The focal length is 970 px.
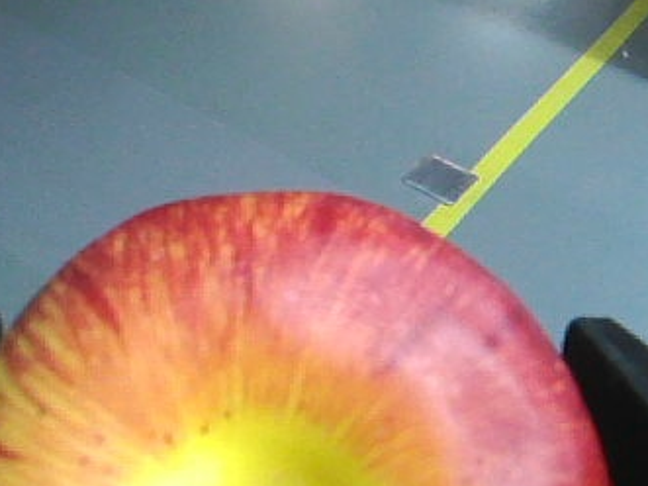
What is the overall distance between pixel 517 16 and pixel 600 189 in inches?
25.79

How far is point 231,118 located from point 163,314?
196.4 cm

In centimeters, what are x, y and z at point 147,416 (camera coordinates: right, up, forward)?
(-1.7, -1.7, 9.5)

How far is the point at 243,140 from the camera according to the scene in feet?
6.511

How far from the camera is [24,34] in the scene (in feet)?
7.269

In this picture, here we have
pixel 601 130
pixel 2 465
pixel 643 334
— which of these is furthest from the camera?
pixel 601 130

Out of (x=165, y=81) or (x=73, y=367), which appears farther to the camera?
(x=165, y=81)

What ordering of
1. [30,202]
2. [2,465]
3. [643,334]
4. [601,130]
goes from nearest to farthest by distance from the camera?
[2,465] → [643,334] → [30,202] → [601,130]

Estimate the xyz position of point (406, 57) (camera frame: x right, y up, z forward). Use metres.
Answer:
(0.193, 0.434, 2.241)

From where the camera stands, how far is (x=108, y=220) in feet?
5.862

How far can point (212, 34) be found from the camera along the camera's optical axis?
7.430 ft

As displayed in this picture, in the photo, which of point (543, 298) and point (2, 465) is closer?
point (2, 465)

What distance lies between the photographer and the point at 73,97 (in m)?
2.050

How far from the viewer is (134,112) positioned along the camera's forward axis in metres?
2.025

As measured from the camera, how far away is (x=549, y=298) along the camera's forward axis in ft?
5.669

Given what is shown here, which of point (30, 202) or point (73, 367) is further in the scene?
point (30, 202)

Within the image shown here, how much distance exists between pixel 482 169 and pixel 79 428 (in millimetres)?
1914

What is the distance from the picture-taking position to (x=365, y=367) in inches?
3.82

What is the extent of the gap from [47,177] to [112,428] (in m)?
1.848

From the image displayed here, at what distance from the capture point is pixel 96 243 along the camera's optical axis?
11.0 centimetres

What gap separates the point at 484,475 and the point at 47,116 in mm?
2018

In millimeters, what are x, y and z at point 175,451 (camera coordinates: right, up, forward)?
(-14, -20, 95)

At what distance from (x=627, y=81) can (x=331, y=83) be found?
68.3cm
